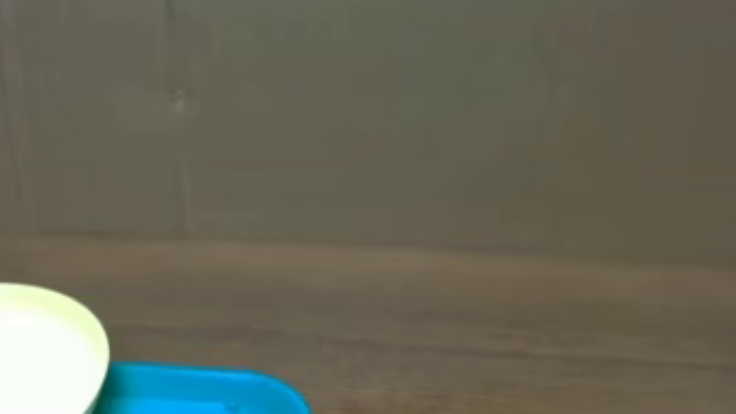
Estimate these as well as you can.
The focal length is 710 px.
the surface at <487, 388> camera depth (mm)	429
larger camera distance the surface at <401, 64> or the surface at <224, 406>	surface at <401, 64>
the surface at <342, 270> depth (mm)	580
